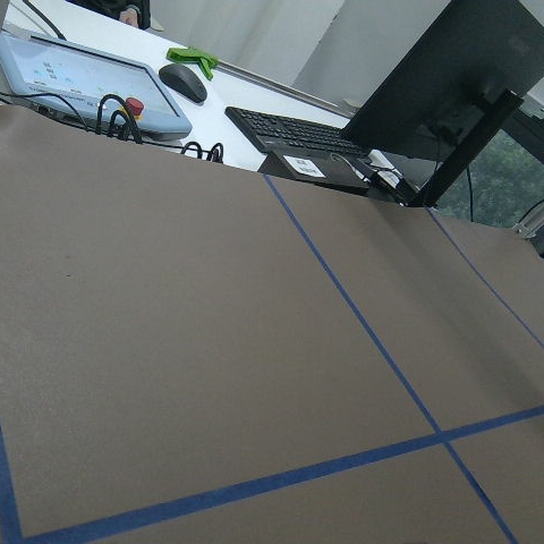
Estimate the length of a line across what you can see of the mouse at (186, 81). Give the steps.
Actual size ≈ 10.4 cm
Opposite edges: (162, 67), (207, 94)
Apparent size = √((207 - 162)² + (94 - 67)²) = 52 px
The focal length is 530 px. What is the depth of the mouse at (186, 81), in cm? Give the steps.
Distance = focal length × actual size / apparent size = 530 × 10.4 / 52 = 106.0 cm
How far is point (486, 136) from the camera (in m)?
0.997
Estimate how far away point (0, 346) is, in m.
0.330
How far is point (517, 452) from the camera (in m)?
0.549
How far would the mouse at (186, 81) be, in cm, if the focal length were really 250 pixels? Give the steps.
Distance = focal length × actual size / apparent size = 250 × 10.4 / 52 = 50.0 cm
